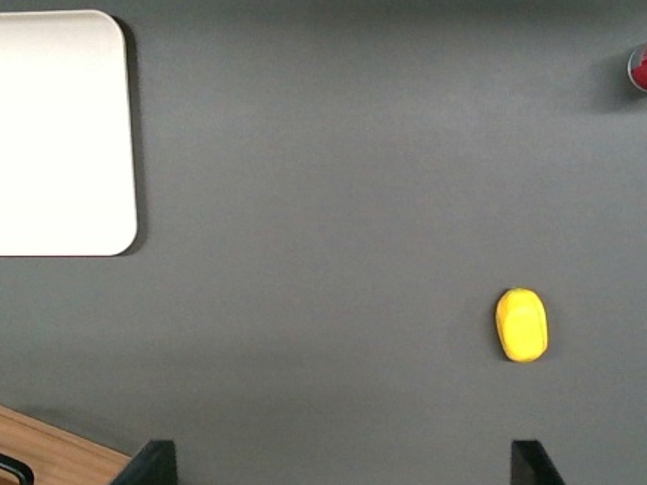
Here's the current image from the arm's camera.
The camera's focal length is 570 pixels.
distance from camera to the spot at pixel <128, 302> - 26.3in
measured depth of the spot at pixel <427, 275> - 24.3in
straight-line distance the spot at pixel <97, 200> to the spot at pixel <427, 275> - 14.8in
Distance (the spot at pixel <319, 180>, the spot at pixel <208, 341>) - 8.9in
